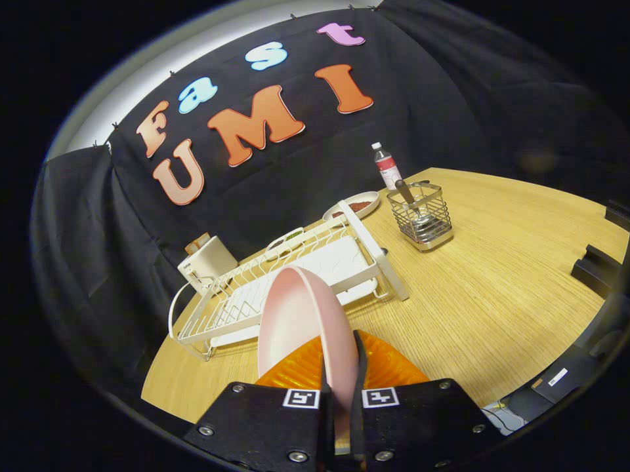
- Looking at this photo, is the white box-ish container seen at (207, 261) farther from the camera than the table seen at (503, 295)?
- Yep.
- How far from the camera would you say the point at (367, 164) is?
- Around 765 mm.
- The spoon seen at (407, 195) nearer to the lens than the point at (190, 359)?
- Yep.
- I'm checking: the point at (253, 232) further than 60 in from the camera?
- Nope.
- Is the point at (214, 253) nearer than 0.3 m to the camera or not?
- Nope.
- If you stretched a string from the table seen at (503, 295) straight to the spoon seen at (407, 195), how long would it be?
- Straight line: 201 mm.
